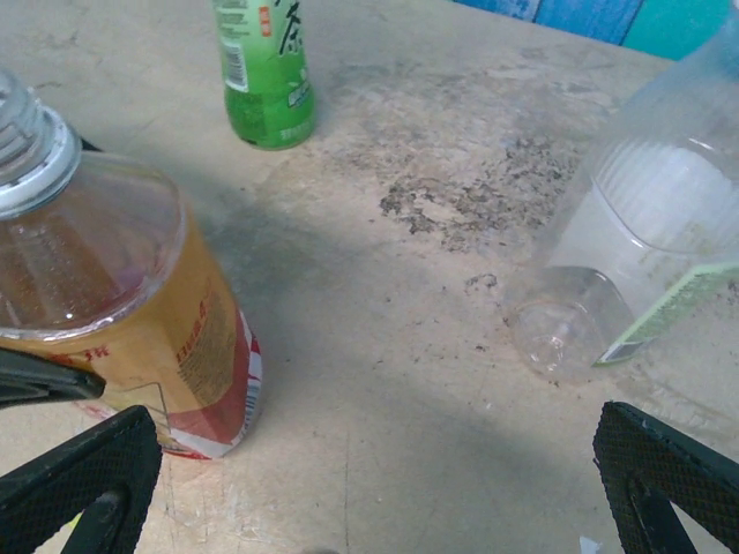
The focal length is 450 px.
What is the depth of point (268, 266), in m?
0.292
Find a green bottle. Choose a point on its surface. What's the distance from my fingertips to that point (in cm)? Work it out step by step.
Where the fingertips would meet: at (376, 428), depth ≈ 9.6 cm
Green bottle: at (270, 100), depth ≈ 31.9 cm
Ahead = object depth - fingertip depth = 31.9 - 9.6 = 22.3 cm
Right of the fingertips ≈ -7.1 cm
Down from the fingertips ≈ -15.5 cm
Straight-line distance = √(ahead² + right² + down²) = √(22.3² + (-7.1)² + (-15.5)²) = 28.1 cm
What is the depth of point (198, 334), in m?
0.149
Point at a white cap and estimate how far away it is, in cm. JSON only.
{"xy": [39, 147], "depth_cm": 9.7}
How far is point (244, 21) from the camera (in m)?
0.275
